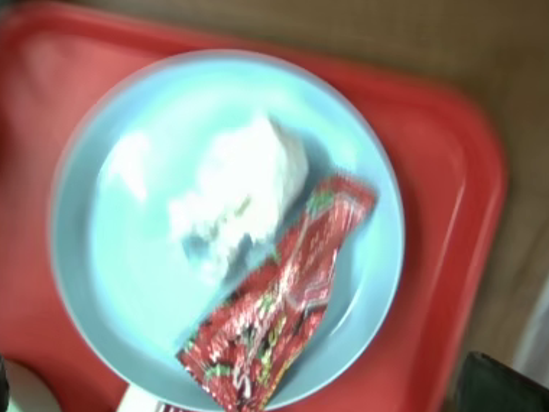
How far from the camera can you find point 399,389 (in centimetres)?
25.5

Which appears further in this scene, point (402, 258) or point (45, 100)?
point (45, 100)

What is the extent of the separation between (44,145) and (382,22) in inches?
8.05

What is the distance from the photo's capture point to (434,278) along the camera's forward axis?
0.251 meters

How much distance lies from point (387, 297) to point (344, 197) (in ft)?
0.172

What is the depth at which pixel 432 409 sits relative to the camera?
240 mm

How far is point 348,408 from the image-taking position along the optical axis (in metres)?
0.257

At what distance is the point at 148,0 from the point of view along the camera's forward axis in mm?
263

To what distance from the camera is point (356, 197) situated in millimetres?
238

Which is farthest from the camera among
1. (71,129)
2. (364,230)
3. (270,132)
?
(71,129)

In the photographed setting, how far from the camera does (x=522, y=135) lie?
25.0cm

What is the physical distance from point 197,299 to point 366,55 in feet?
0.529

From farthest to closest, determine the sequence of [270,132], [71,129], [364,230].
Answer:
[71,129] > [364,230] > [270,132]

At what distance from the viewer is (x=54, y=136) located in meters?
0.267

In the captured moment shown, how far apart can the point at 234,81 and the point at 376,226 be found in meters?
0.102

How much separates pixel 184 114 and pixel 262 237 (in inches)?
3.18

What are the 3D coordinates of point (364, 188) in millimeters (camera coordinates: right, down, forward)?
(44, -9, 239)

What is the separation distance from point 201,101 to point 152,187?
0.055m

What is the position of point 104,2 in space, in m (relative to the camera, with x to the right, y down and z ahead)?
(-0.100, -0.120, 0.265)

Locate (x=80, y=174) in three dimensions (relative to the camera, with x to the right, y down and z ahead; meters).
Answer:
(-0.108, -0.018, 0.251)

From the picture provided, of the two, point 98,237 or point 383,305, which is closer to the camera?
point 383,305

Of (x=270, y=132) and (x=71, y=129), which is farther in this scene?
(x=71, y=129)

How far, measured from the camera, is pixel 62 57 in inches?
10.42
